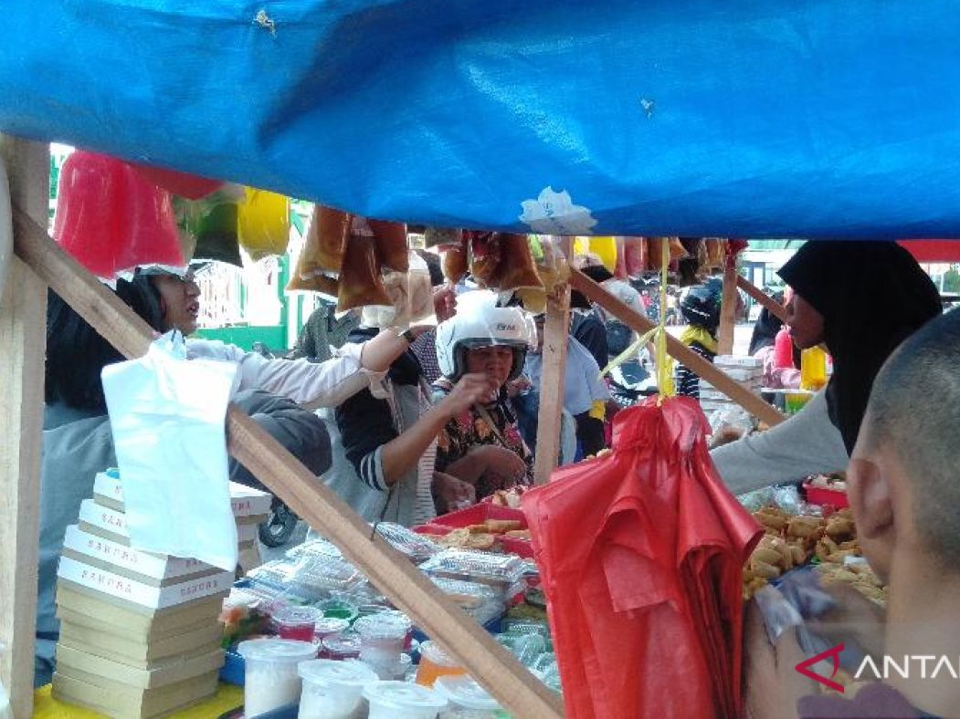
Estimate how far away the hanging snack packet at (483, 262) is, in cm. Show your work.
Edges: (486, 230), (486, 287)
Physical span ≈ 18.7 cm
Apparent span = 287 − 230 = 57 px
Focal length ≈ 920 px
Depth = focal length × physical span / apparent span = 920 × 18.7 / 57 = 301.8 cm
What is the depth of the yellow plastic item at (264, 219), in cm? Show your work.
Edges: (259, 189), (259, 259)
Physical span ≈ 19.4 cm
Apparent span = 259 − 189 = 70 px
Depth = focal length × physical span / apparent span = 920 × 19.4 / 70 = 255.0 cm
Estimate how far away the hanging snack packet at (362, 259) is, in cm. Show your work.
Edges: (351, 218), (364, 306)
Physical span ≈ 24.9 cm
Apparent span = √((364 − 351)² + (306 − 218)²) = 89 px
Depth = focal length × physical span / apparent span = 920 × 24.9 / 89 = 257.4 cm
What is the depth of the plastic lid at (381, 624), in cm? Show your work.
Edges: (353, 624), (410, 625)
Physical span ≈ 12.4 cm
Apparent span = √((410 − 353)² + (625 − 624)²) = 57 px
Depth = focal length × physical span / apparent span = 920 × 12.4 / 57 = 200.1 cm
